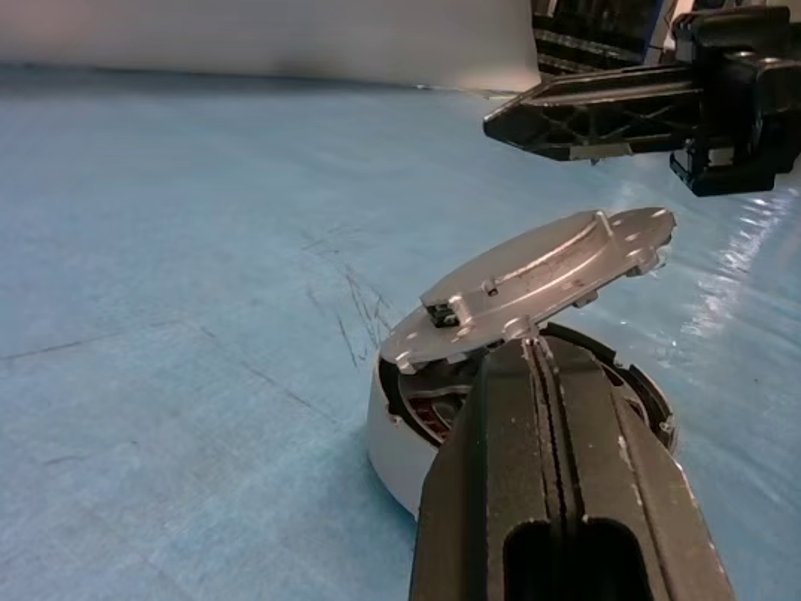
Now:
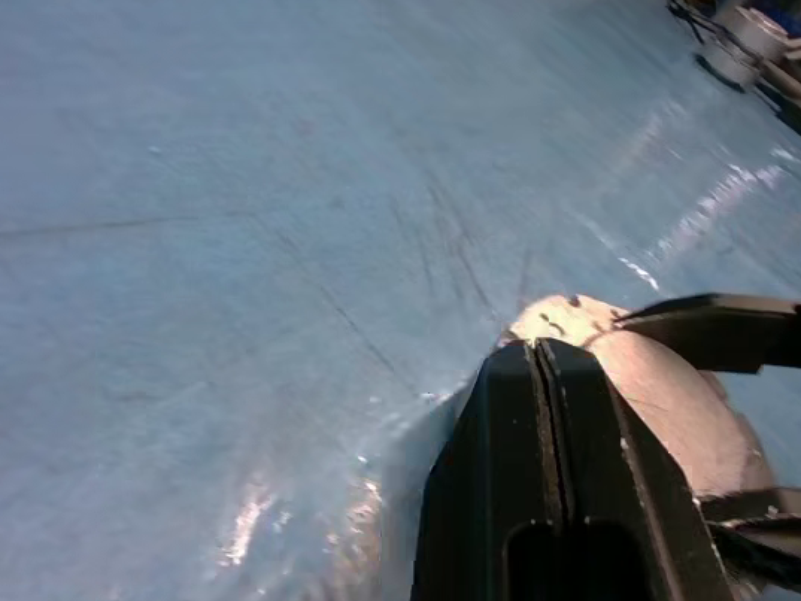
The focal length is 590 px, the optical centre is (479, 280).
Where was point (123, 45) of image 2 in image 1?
[65, 234]
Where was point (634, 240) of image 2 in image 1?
hidden
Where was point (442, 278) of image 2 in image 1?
[358, 335]
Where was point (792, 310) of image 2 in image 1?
moved
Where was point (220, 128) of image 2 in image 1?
[148, 271]
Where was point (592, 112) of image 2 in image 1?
[508, 195]
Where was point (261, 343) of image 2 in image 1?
[183, 407]
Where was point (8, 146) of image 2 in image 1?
out of view
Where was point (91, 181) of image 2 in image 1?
[34, 324]
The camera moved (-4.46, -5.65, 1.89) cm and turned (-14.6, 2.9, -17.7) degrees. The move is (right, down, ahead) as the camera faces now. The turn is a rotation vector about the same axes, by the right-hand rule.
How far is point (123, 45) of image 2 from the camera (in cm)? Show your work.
Same point in image 1: (65, 234)
Lens distortion: small
Without the rotation = (65, 234) rotated by (14.6, -2.9, 17.7) degrees = (43, -75)
Shift in y = -75 - 45 = -120 px
Pixels from centre = -75 - 280 = -355 px
Depth = (focal length * move down - pixels from centre * move ahead) / shift = (590 * (-5.65) - (-355) * 1.89) / (-120) = (-3333.5 - (-670.95)) / (-120) = -2662.55 / (-120) = 22.2 cm
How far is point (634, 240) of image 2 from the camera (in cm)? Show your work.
Same point in image 1: hidden, so can't triangulate
Depth by eye ~ 32.8 cm
